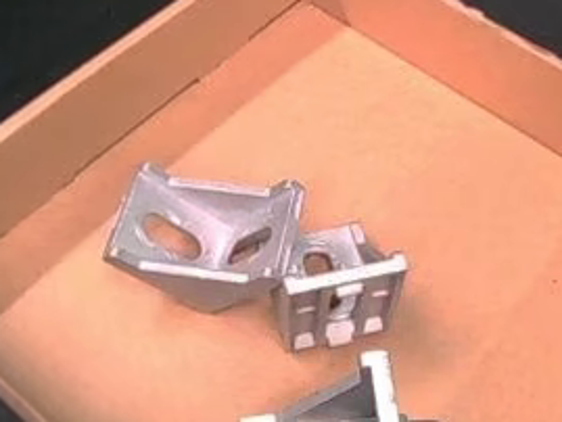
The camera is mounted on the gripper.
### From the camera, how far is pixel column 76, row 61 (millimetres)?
327 mm

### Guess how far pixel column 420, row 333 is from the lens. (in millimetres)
266 mm

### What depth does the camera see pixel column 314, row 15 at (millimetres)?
345 mm

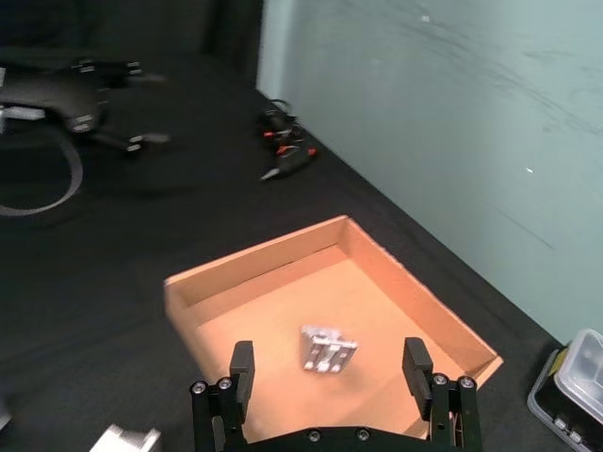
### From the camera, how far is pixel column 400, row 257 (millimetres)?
436 mm

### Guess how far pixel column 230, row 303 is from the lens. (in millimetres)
330 mm

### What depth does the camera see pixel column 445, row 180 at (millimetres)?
757 mm

